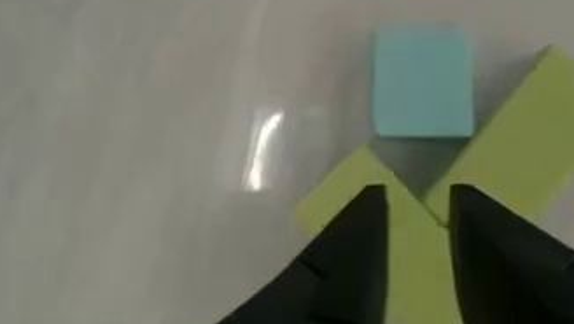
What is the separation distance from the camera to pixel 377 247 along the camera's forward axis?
8.0cm

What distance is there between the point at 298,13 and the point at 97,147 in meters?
0.074

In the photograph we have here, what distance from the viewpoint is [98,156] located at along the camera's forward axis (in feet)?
0.610

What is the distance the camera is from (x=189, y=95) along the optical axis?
0.596ft

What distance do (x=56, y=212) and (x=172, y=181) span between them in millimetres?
36

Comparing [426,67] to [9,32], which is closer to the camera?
[426,67]

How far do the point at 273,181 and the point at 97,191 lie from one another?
54 millimetres

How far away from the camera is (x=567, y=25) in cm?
16.6

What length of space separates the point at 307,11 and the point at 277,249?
74 mm

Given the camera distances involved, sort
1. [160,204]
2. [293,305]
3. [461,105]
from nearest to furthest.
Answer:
[293,305] → [461,105] → [160,204]

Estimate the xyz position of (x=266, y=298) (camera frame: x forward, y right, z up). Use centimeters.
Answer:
(6.8, -0.2, -1.6)

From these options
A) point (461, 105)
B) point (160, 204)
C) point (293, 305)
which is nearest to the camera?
point (293, 305)

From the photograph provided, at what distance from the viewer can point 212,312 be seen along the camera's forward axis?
0.597 feet

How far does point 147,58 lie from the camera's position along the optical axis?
0.601 ft

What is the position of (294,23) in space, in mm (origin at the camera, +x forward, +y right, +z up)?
(177, 3, 43)

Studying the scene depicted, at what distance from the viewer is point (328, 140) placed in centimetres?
17.6

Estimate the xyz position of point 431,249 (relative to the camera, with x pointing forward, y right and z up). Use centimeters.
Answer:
(15.3, 3.9, -2.4)

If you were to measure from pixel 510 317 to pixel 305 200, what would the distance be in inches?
3.86

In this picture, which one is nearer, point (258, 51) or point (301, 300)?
point (301, 300)

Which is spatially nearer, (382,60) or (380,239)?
(380,239)

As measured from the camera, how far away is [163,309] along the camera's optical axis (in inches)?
7.24

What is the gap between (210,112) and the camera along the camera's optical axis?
18.1 centimetres

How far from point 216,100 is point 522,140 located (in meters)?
0.093
